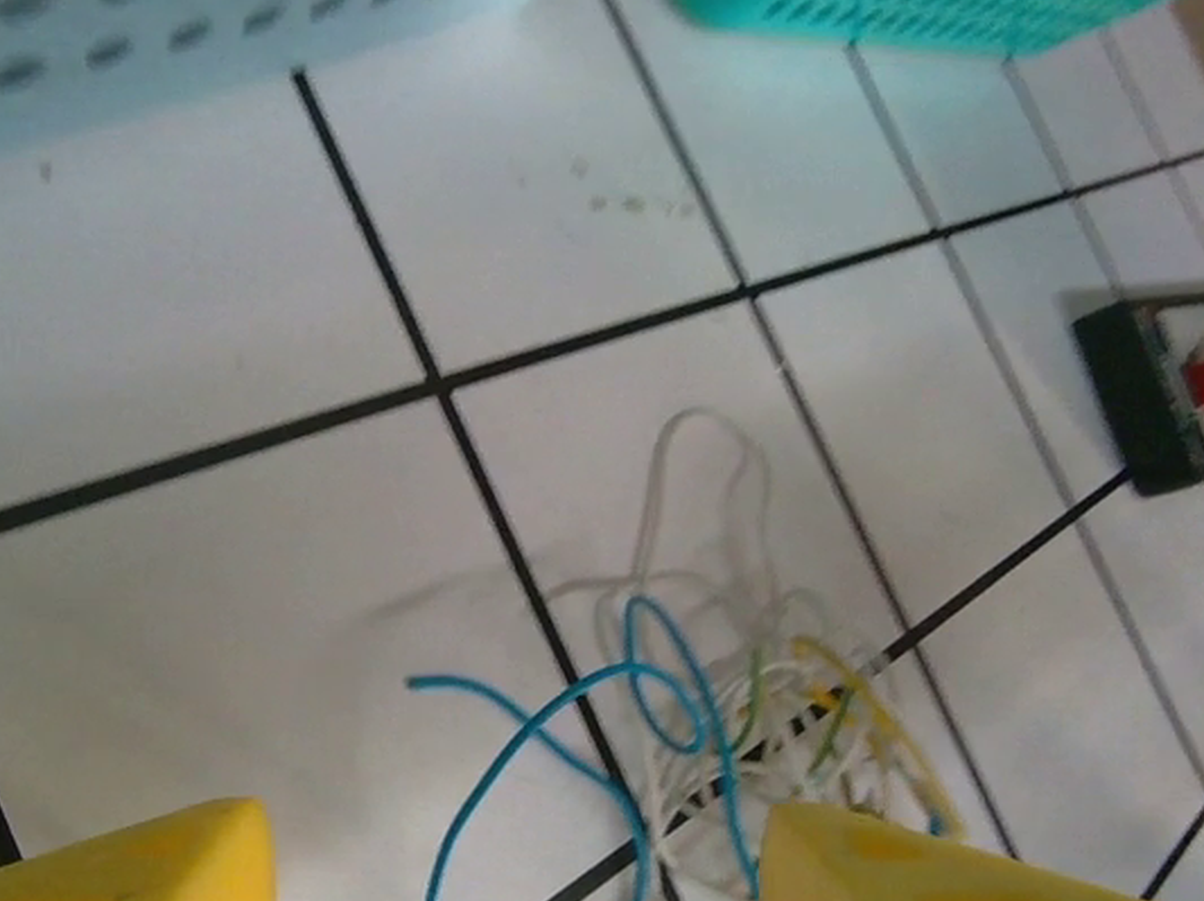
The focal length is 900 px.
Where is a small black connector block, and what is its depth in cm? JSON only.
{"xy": [1155, 355], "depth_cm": 30.1}
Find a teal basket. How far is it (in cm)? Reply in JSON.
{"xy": [965, 12], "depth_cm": 27.7}
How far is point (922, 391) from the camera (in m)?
0.26
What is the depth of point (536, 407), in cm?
19.2
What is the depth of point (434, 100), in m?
0.20
